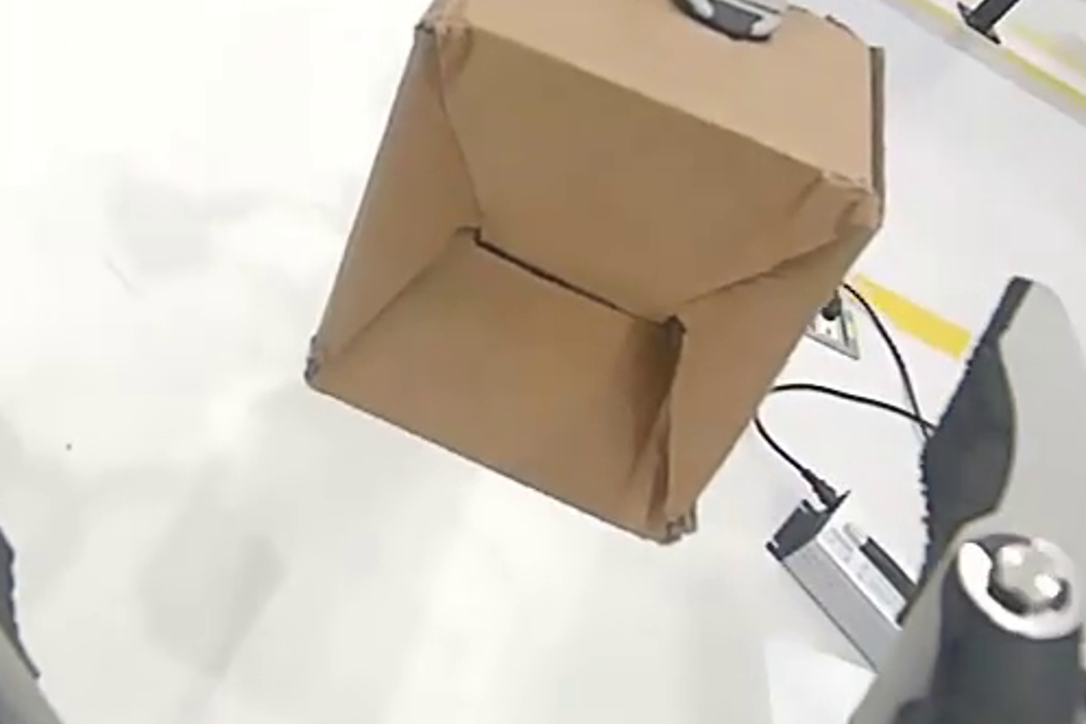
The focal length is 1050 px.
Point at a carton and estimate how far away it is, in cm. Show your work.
Location: (631, 227)
Edge pixels: (385, 133), (815, 312)
Span in the image = sqrt((815 - 385)**2 + (312 - 133)**2) = 466 px
Physical span ~ 7.6 cm
Depth = focal length * physical span / span in the image = 1050 * 7.6 / 466 = 17.1 cm
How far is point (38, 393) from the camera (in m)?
0.348
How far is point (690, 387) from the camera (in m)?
0.187
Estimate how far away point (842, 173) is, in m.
0.154
